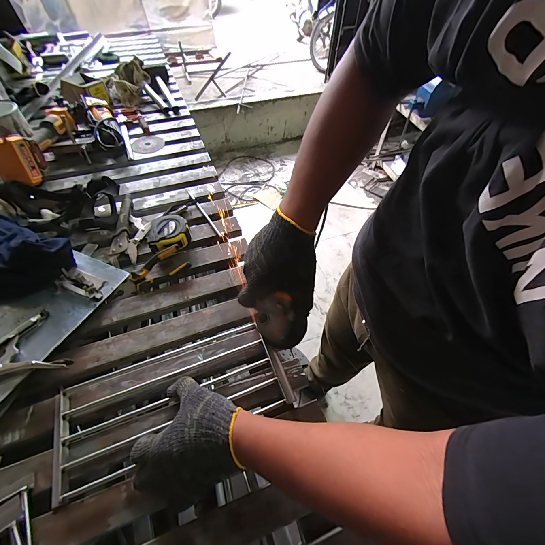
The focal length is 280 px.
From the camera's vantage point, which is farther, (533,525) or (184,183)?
(184,183)

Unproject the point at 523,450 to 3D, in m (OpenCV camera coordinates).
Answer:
(0.164, 0.116, 0.183)

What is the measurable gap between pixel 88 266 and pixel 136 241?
10.7cm

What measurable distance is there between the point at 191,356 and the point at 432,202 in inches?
16.98

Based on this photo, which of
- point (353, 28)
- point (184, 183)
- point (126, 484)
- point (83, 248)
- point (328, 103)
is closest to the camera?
point (328, 103)

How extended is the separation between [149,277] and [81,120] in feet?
2.32

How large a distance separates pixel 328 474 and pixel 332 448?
0.071 ft

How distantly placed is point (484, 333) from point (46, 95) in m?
1.41

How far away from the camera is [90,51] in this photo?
1231 millimetres

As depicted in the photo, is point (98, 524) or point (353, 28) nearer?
point (98, 524)

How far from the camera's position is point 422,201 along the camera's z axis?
0.27 meters

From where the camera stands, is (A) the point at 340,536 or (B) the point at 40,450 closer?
(A) the point at 340,536

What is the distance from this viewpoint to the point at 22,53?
1.12 metres

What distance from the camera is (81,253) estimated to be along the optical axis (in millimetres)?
606

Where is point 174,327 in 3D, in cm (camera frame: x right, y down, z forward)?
(-18.4, 10.4, 52.5)

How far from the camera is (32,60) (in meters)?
1.17

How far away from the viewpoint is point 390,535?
21.5cm

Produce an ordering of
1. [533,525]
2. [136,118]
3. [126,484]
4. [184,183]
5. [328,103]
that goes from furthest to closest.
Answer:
[136,118], [184,183], [126,484], [328,103], [533,525]

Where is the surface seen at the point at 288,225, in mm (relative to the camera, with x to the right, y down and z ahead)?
(22, -63, 376)

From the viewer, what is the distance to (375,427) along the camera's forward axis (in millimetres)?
284

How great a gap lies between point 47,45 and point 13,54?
0.869 feet

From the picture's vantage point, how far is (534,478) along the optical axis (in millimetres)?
165

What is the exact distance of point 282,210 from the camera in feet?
1.27
